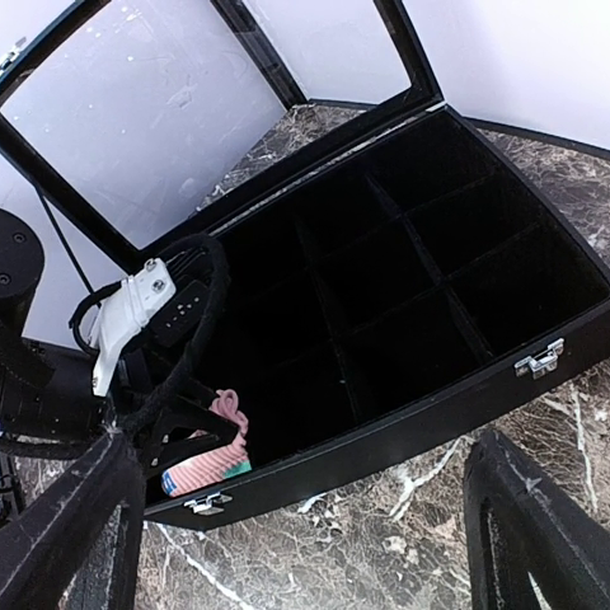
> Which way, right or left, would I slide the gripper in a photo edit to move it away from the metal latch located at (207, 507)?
right
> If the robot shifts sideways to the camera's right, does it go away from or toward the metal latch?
away from
